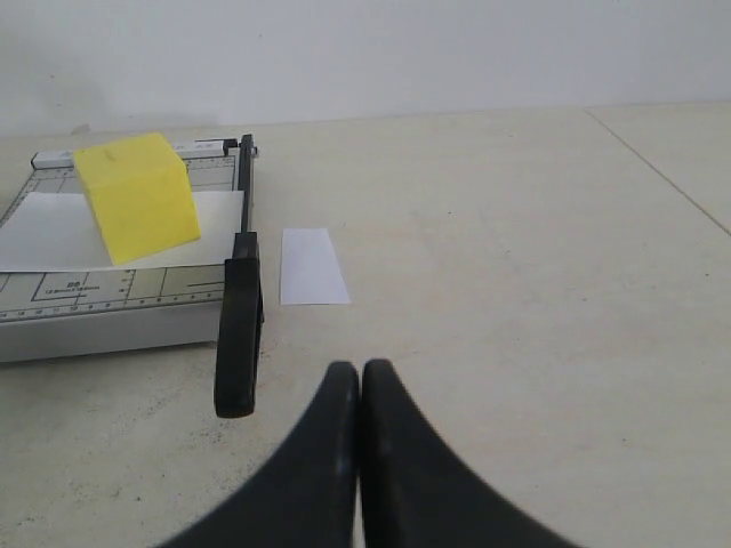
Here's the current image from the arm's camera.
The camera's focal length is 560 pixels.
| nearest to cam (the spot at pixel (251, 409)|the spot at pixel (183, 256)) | The spot at pixel (251, 409) |
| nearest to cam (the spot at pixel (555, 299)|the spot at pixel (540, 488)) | The spot at pixel (540, 488) |
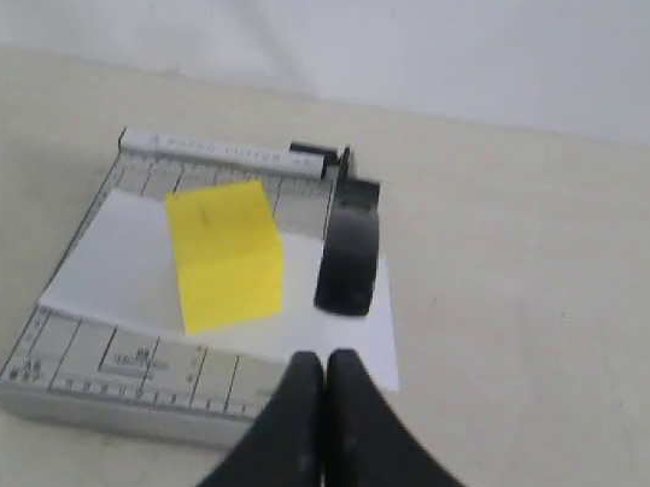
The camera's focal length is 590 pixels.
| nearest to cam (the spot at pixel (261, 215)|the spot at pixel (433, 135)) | The spot at pixel (261, 215) |
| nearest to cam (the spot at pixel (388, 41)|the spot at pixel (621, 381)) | The spot at pixel (621, 381) |
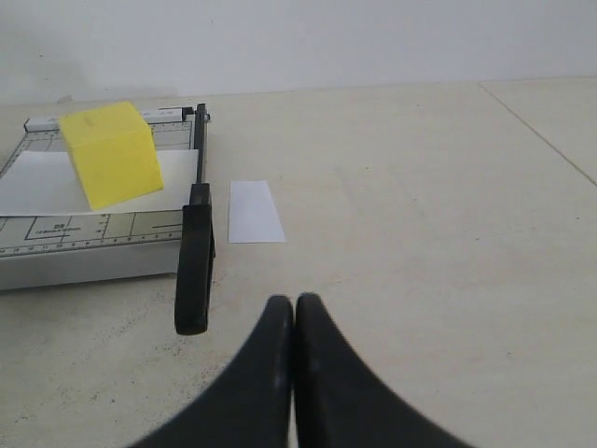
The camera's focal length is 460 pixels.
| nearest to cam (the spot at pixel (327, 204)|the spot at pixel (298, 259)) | The spot at pixel (298, 259) |
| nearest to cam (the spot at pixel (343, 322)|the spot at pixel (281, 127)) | The spot at pixel (343, 322) |
